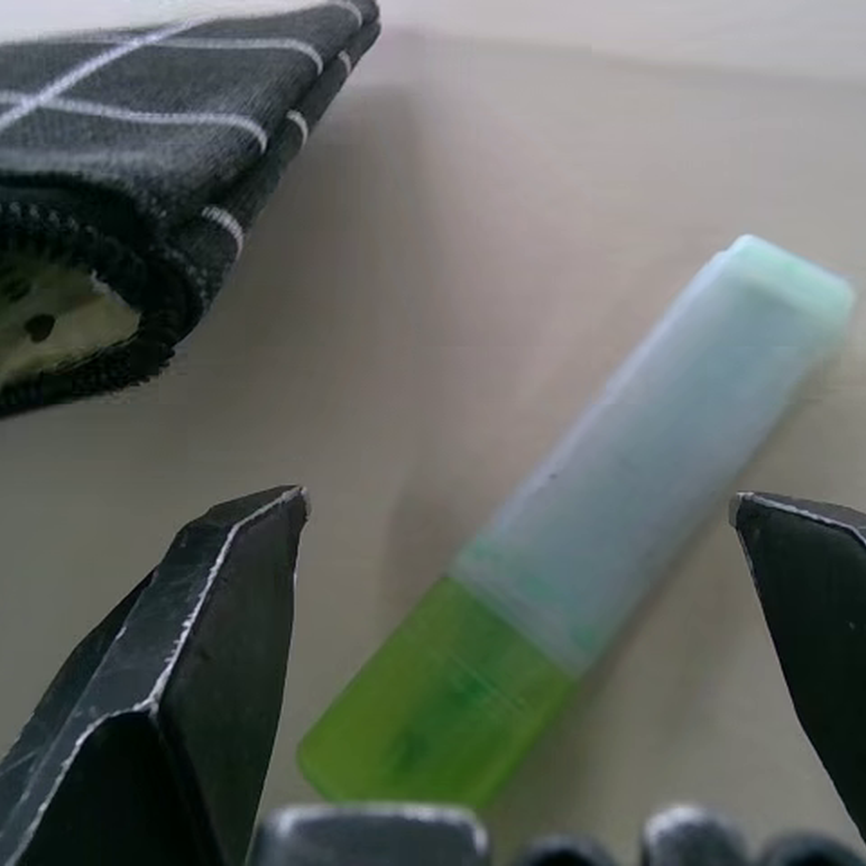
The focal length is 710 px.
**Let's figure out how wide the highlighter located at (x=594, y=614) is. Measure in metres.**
about 0.025 m

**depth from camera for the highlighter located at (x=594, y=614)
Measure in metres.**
about 0.104 m

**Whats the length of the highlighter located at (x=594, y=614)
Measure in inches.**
about 4.3 in

